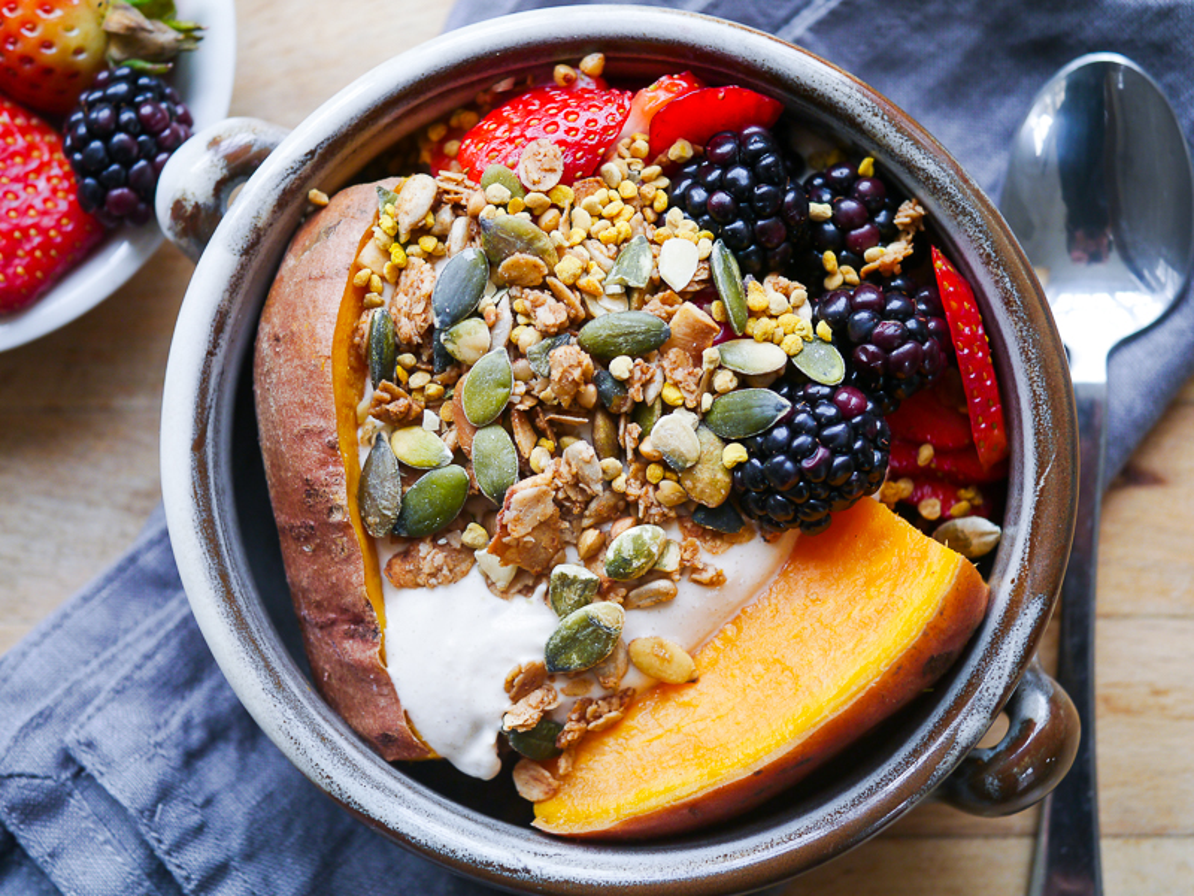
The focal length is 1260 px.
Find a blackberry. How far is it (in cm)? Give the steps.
Position in the image: (124, 142)
Edges: (105, 224), (141, 73)
Span in pixels = √((141 − 105)² + (224 − 73)²) = 155 px
True span ≈ 2.8 cm
Distance = focal length × true span / span in pixels = 1260 × 2.8 / 155 = 22.8 cm
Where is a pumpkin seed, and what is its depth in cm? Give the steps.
Position in the image: (379, 489)
Edges: (378, 536), (381, 433)
Span in pixels = √((381 − 378)² + (536 − 433)²) = 103 px
True span ≈ 1.6 cm
Distance = focal length × true span / span in pixels = 1260 × 1.6 / 103 = 19.6 cm
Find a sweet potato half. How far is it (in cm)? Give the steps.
Position in the image: (326, 466)
Edges: (303, 224), (388, 757)
Span in pixels = √((388 − 303)² + (757 − 224)²) = 540 px
True span ≈ 8.2 cm
Distance = focal length × true span / span in pixels = 1260 × 8.2 / 540 = 19.1 cm
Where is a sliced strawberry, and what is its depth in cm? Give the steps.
Position in the image: (972, 360)
Edges: (936, 247), (997, 462)
Span in pixels = √((997 − 936)² + (462 − 247)²) = 223 px
True span ≈ 3.4 cm
Distance = focal length × true span / span in pixels = 1260 × 3.4 / 223 = 19.2 cm
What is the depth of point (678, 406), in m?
0.19
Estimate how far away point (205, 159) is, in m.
0.20
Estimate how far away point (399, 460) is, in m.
0.19
